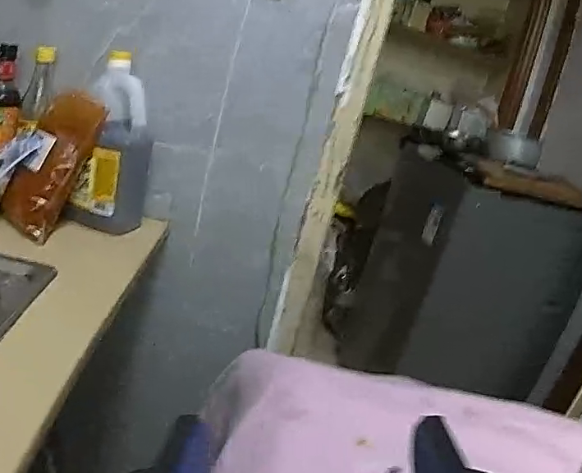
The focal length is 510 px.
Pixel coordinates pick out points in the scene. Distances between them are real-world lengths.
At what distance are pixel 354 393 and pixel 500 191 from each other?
0.850 metres

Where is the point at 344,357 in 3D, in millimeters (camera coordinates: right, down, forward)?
(189, 428, 1747)

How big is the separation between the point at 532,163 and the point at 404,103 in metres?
0.674

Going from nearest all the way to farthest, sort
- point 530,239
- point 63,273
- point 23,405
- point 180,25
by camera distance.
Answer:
point 23,405
point 63,273
point 180,25
point 530,239

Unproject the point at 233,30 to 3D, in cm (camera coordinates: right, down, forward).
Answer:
(-8.3, -29.5, 67.7)

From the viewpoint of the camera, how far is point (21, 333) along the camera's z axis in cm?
43.0

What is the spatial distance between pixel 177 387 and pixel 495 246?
0.806 metres

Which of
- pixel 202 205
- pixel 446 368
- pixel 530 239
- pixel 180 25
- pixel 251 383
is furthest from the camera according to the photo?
pixel 446 368

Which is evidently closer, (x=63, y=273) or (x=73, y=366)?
(x=73, y=366)

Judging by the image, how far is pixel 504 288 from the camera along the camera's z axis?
1209 millimetres

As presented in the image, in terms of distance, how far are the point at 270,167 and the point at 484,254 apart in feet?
2.200

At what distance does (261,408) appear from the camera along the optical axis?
429mm

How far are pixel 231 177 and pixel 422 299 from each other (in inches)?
26.60

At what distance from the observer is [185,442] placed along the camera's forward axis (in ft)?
0.346

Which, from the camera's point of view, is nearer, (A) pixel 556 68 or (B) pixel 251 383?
(B) pixel 251 383

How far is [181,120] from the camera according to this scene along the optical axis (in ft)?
2.366

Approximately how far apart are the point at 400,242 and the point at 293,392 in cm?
104.7

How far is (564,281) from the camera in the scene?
3.995 feet

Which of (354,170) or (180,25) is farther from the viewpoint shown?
(354,170)

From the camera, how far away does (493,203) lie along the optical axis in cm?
112.7

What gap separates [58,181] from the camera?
608 millimetres

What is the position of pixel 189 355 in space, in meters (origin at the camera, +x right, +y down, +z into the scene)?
(-0.181, 0.208, 0.859)

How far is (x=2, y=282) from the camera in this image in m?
0.502
